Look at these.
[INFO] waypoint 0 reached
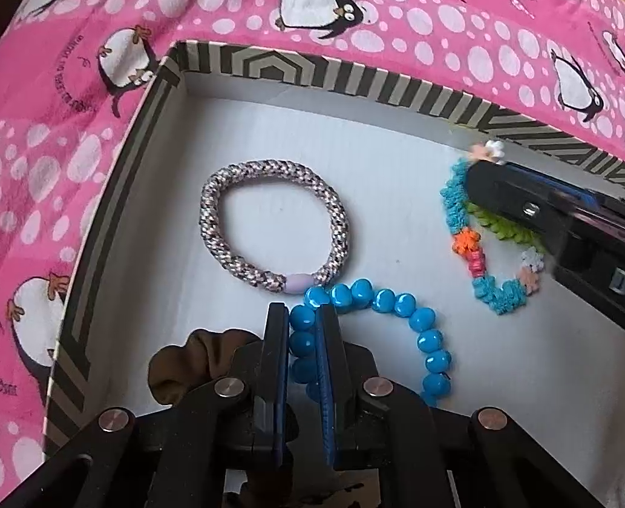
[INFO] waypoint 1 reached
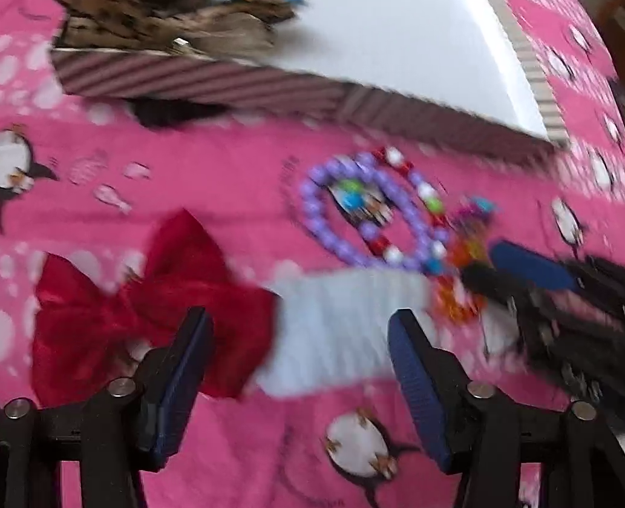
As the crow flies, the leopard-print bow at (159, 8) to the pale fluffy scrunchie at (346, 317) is 19.4 cm.
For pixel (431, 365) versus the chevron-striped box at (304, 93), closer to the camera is pixel (431, 365).
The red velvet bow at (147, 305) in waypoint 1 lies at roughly 13.6 cm from the camera.
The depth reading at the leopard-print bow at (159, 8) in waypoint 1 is 16.7 cm.
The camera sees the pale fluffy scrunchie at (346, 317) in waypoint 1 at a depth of 14.6 cm.
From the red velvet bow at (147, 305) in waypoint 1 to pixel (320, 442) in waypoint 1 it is 10.2 cm.
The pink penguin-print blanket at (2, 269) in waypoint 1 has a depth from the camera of 13.2 cm.
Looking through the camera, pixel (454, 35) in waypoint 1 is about 26.6 cm away.
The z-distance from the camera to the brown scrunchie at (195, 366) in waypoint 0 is 11.2 cm.
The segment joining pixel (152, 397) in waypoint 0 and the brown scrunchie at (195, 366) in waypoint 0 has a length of 2.9 cm.
